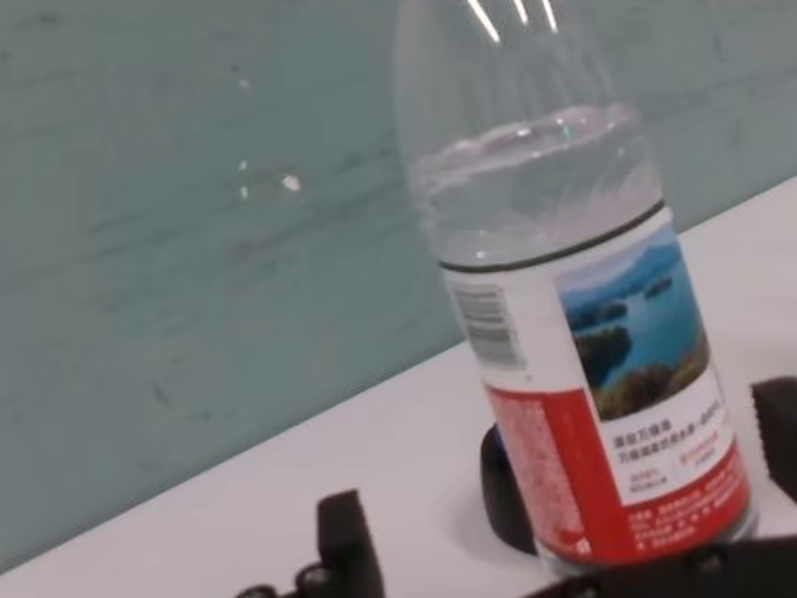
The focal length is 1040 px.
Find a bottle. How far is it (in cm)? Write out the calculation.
Pixel: (534, 183)
Edges: (430, 247), (655, 172)
Apparent span = sqrt((655 - 430)**2 + (247 - 172)**2) = 237 px
True span ~ 6.1 cm
Distance = focal length * true span / apparent span = 1040 * 6.1 / 237 = 26.8 cm
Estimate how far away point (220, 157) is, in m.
0.543
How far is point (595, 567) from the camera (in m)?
0.289
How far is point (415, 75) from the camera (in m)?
0.276
